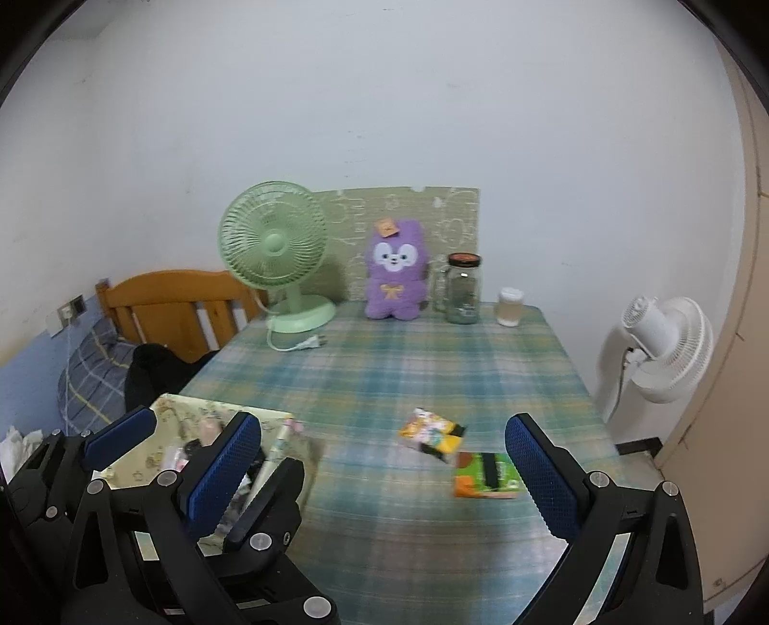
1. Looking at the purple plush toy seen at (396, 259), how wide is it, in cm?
12.1
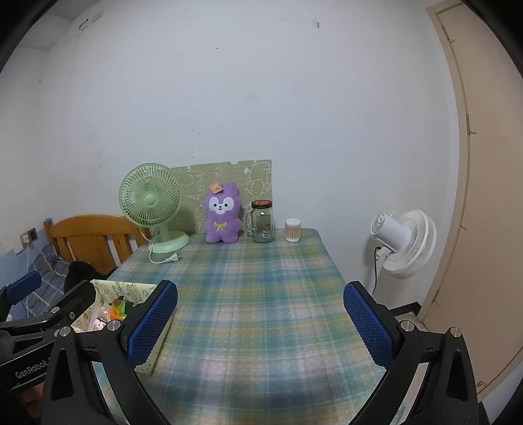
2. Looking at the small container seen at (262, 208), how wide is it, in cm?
7.2
